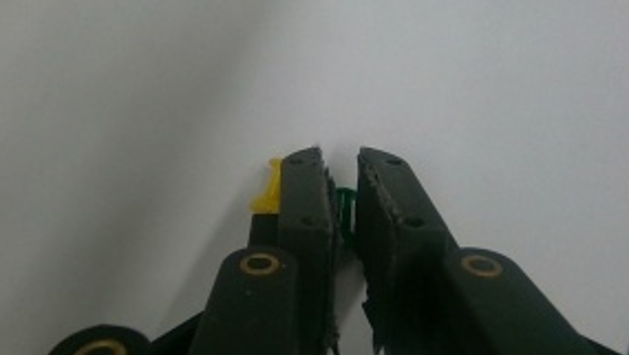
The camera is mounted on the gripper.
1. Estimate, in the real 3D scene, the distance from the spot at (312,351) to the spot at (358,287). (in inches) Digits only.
0.7
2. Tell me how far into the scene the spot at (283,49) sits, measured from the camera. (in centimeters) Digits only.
12.2
